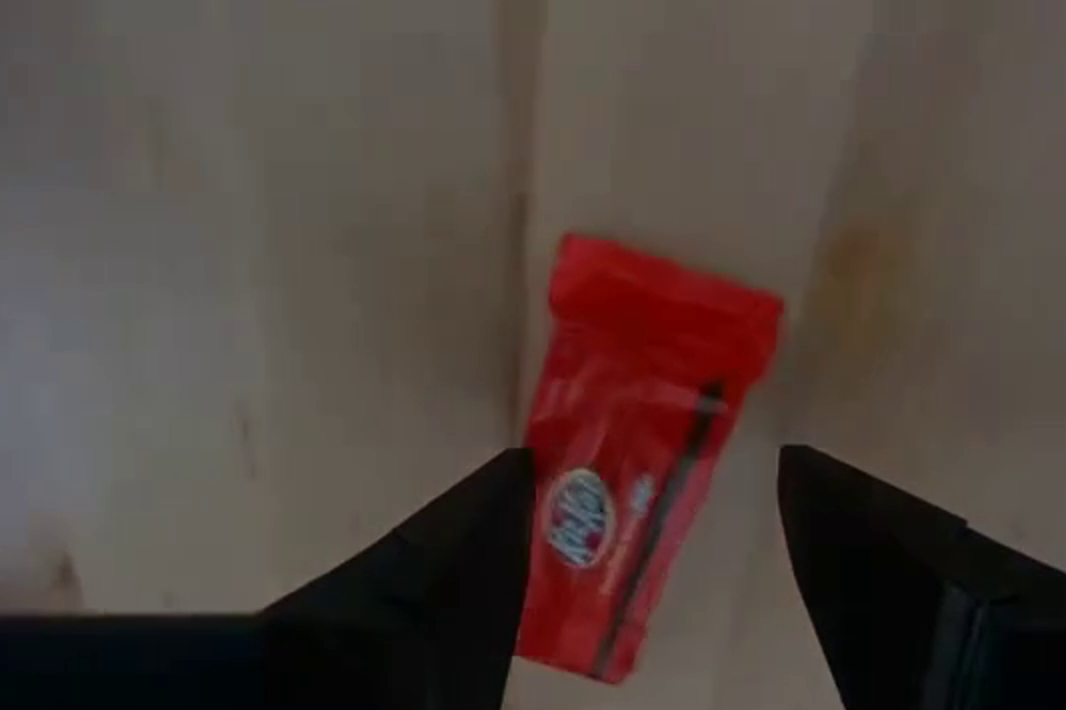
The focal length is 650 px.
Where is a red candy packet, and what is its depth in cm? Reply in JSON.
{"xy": [661, 349], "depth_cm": 10.8}
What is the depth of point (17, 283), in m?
0.114
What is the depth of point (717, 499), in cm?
12.9
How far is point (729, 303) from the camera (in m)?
0.107
